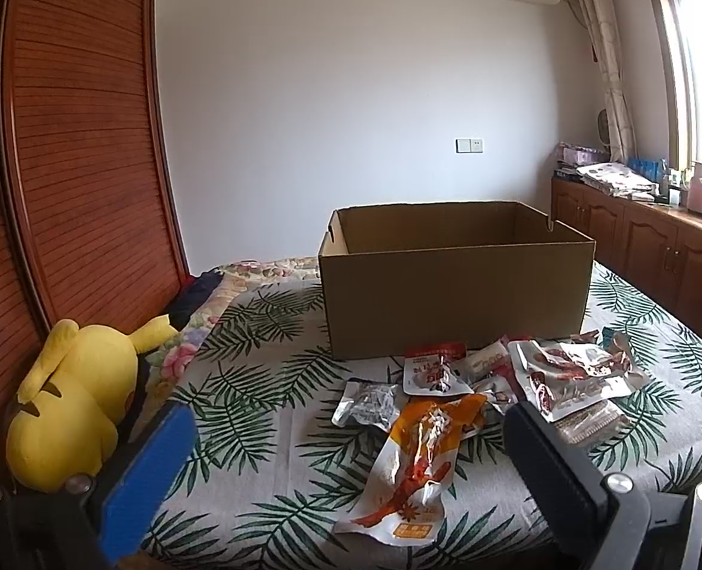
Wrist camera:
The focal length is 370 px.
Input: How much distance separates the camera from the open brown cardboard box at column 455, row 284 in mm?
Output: 366 mm
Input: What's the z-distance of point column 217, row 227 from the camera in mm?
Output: 2325 mm
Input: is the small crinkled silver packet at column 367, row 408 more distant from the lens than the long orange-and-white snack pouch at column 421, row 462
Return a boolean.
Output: True
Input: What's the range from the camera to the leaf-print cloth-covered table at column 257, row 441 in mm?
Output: 298 mm
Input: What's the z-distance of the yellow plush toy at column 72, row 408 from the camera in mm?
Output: 469 mm
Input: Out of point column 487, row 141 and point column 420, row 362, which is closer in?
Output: Point column 420, row 362
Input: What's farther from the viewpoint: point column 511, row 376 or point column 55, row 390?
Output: Point column 55, row 390
